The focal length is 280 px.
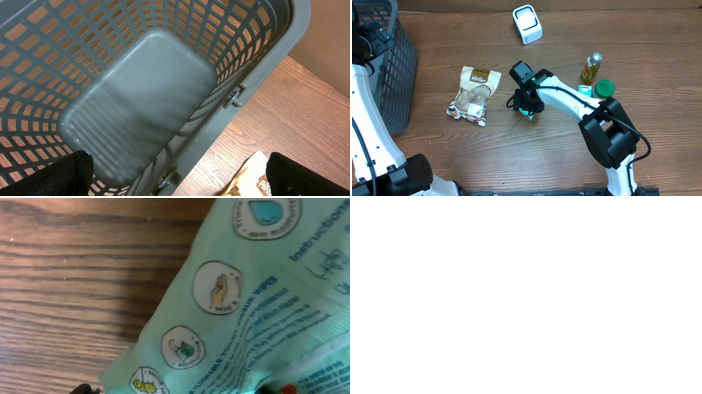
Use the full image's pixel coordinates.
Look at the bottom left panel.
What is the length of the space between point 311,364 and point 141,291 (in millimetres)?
61

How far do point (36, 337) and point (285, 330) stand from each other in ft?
0.35

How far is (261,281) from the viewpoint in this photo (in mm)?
69

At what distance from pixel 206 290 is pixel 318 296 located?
1.10 inches

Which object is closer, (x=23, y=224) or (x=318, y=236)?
(x=318, y=236)

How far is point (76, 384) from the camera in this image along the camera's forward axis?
0.432ft

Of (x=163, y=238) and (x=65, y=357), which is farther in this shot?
(x=65, y=357)

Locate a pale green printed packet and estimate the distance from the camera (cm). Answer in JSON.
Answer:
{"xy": [313, 300], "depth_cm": 6.7}

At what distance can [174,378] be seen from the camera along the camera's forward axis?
90mm

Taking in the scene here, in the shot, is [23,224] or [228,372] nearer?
[228,372]

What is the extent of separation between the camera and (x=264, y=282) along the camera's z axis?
6.9 cm

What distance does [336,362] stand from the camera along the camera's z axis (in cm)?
7.4

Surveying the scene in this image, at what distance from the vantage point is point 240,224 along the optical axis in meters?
0.07

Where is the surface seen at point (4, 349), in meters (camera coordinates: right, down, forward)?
(-0.082, 0.026, 0.135)

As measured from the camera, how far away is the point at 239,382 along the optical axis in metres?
0.09

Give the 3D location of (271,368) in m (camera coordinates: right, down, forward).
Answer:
(0.029, 0.022, 0.081)

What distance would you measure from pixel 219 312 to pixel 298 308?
0.067ft

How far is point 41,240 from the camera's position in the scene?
0.11 m
